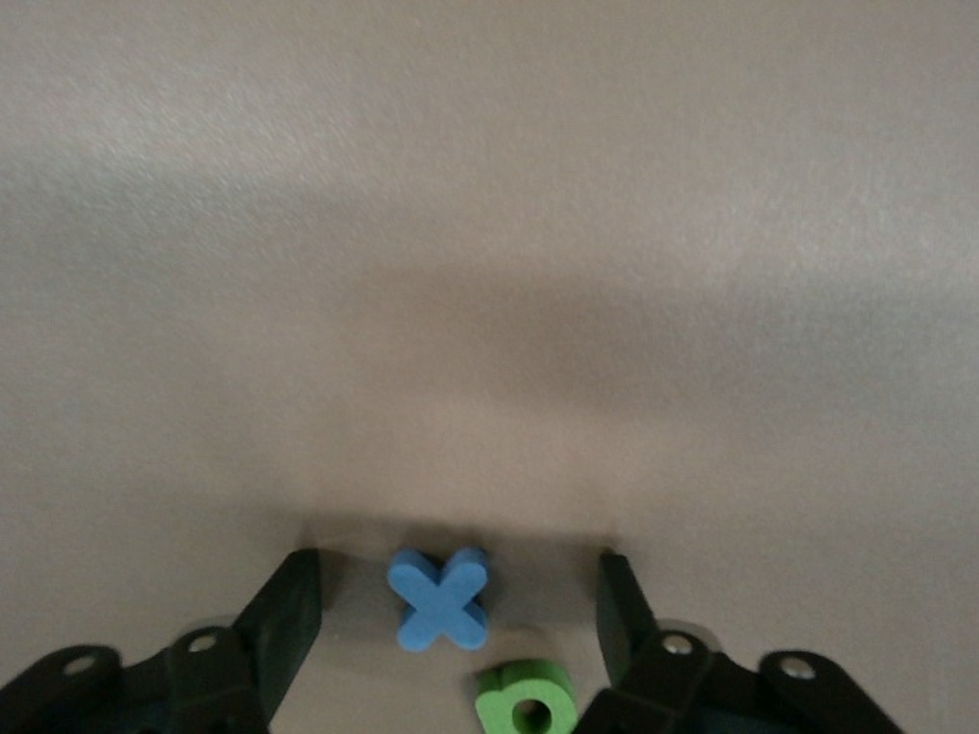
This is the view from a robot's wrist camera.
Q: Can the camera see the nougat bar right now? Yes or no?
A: No.
